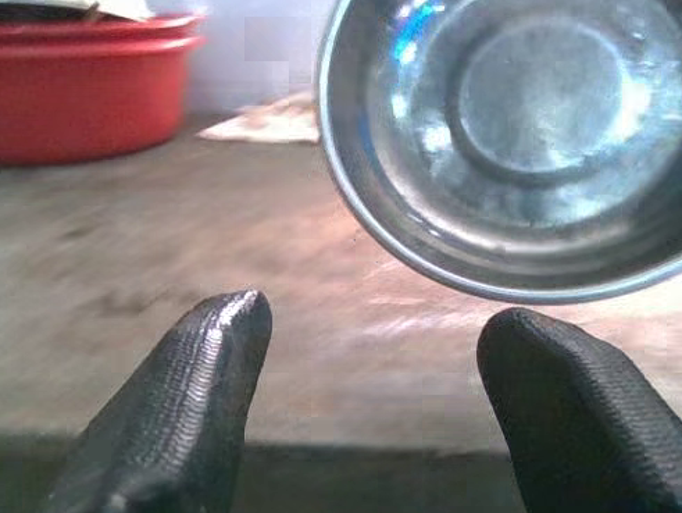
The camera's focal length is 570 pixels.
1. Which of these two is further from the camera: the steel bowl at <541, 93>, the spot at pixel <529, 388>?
the steel bowl at <541, 93>
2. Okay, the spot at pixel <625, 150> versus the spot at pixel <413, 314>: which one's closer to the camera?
the spot at pixel <625, 150>
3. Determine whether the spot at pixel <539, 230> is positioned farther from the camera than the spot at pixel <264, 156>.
no
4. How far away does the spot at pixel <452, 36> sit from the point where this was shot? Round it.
about 0.17 meters
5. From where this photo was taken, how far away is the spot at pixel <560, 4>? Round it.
about 0.17 meters
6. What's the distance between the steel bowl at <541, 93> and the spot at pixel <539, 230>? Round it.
about 0.04 meters
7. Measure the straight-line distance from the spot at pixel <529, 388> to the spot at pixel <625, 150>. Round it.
about 0.11 meters
